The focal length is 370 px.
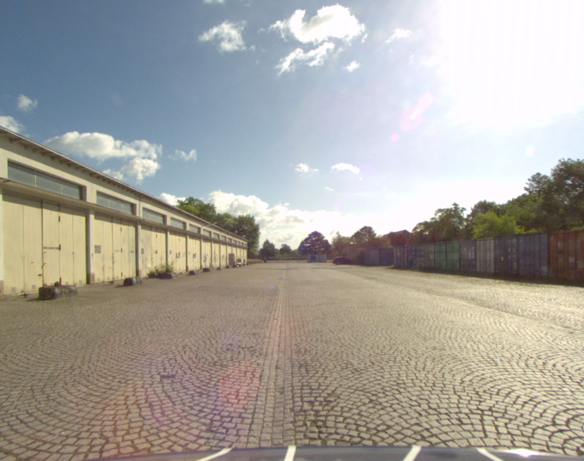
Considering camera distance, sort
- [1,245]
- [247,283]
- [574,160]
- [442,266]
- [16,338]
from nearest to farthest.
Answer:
[16,338] → [1,245] → [247,283] → [442,266] → [574,160]

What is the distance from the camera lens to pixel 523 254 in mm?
22124

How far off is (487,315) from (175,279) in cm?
1902

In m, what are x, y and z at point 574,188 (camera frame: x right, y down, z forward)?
(33.09, -4.72, 43.81)

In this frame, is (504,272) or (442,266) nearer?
(504,272)

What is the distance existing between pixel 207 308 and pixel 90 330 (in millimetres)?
3930

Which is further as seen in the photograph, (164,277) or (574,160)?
(574,160)

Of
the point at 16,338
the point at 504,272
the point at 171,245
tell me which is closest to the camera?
the point at 16,338

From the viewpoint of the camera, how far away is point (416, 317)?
30.7 feet

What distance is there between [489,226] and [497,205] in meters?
27.2

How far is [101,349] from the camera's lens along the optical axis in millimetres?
6216

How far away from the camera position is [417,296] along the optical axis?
1415 cm

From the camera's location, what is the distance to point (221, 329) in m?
8.06

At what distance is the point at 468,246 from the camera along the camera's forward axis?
2845 cm

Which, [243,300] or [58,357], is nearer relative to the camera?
[58,357]

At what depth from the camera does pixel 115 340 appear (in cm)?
681

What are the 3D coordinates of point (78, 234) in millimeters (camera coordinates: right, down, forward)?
(-10002, 287, 17319)

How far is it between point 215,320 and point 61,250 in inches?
420

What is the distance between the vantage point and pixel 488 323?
8623mm

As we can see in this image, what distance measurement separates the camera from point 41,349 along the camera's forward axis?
6.11m

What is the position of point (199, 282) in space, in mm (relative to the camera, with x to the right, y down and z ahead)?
(-5586, 3204, 22010)

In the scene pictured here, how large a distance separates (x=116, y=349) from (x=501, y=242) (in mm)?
24685

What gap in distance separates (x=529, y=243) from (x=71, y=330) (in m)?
23.2
